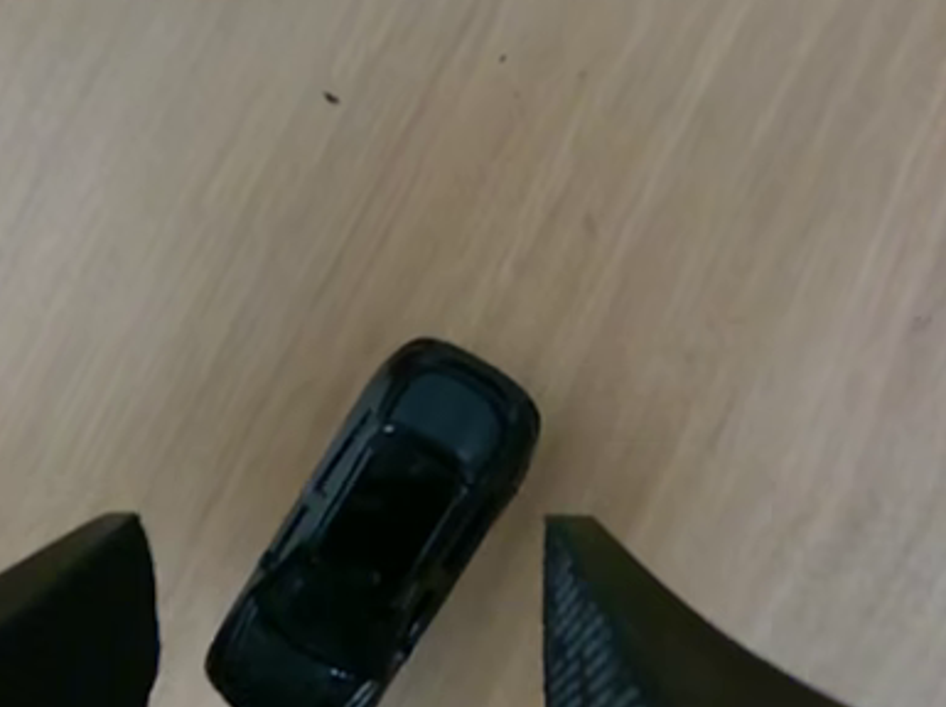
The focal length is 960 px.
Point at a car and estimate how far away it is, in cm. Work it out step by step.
Pixel: (418, 472)
Edge pixels: (298, 500), (449, 592)
Span in the image = sqrt((449 - 298)^2 + (592 - 500)^2) = 177 px
Physical span ≈ 2.7 cm
Distance from the camera = focal length * physical span / span in the image = 960 * 2.7 / 177 = 14.6 cm
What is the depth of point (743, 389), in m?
0.160
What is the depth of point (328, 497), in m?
0.145
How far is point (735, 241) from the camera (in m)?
0.161
